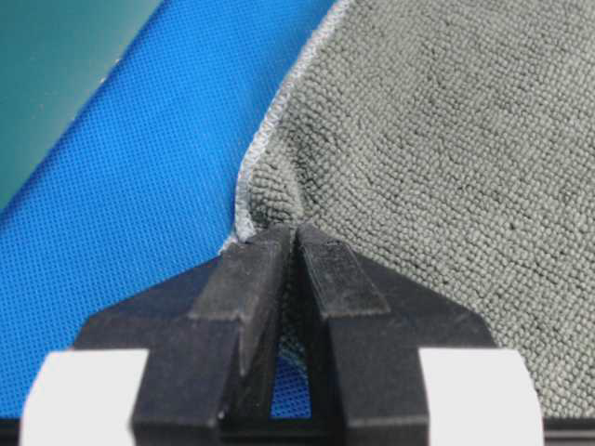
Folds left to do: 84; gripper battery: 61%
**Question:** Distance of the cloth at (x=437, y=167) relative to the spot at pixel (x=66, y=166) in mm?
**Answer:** 103

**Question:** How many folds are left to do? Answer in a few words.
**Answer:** 84 folds

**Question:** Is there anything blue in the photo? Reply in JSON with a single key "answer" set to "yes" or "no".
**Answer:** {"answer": "yes"}

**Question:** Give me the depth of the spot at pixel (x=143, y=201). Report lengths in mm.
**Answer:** 156

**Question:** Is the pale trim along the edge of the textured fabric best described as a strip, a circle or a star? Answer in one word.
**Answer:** Strip

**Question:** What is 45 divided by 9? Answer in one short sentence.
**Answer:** 45 divided by 9 is 5.

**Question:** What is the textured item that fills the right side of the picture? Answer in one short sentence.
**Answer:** It is a greyish cloth that looks like a towel.

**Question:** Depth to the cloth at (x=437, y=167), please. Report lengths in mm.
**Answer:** 169

